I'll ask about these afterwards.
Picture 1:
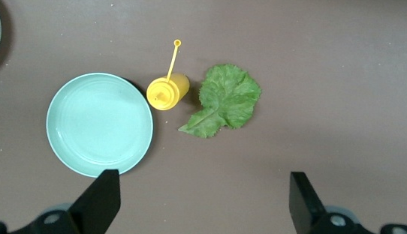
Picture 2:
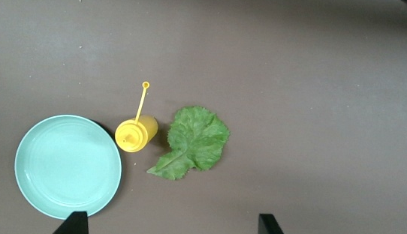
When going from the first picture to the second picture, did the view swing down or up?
Up.

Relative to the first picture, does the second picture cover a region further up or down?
Up.

